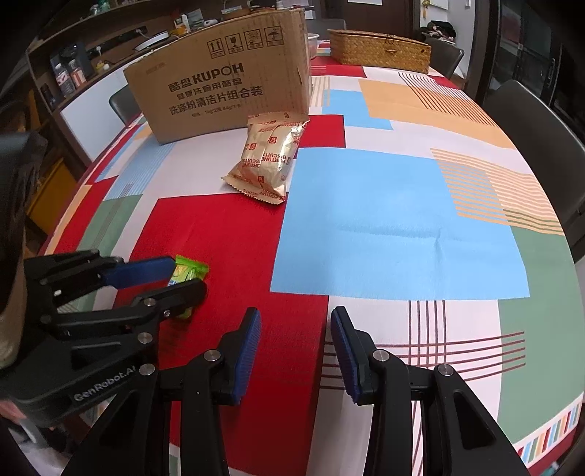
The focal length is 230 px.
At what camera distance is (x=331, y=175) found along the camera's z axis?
195mm

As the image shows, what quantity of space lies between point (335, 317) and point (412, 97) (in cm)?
39.6

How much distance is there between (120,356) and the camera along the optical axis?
63 millimetres

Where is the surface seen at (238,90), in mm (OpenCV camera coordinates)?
(-67, -189, 208)

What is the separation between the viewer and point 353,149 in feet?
0.70

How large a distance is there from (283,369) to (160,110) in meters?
0.34

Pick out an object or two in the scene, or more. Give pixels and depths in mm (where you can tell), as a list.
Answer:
- patterned tablecloth [395,220]: 164 mm
- woven basket [380,46]

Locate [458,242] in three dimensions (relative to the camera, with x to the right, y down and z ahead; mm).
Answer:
(130, -7, 147)

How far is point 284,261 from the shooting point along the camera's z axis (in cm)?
15.7

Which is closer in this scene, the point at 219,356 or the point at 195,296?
the point at 219,356

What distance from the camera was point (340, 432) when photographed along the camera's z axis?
97 millimetres

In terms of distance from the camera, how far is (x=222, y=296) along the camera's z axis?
0.15 meters

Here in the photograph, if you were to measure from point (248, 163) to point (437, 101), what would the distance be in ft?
1.21

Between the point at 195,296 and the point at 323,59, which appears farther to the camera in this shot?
the point at 323,59

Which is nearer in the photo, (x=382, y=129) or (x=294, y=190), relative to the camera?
(x=294, y=190)

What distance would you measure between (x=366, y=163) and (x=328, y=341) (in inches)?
6.49

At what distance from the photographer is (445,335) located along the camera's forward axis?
0.380 ft

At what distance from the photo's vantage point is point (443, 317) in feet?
0.40
